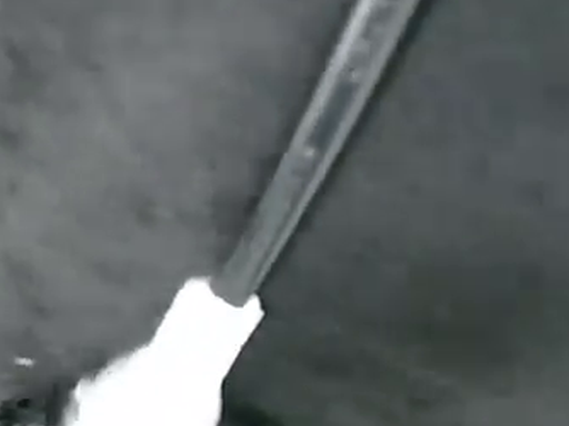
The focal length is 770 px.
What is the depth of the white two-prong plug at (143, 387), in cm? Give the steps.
Real span ≈ 1.9 cm
Edges: (99, 371), (221, 417)
Span in pixels = √((221 − 99)² + (417 − 371)²) = 130 px
Distance from the camera = focal length × real span ÷ span in pixels = 770 × 1.9 ÷ 130 = 11.3 cm
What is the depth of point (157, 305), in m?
0.10
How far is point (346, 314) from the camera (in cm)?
9.5
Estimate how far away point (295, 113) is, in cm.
7.8
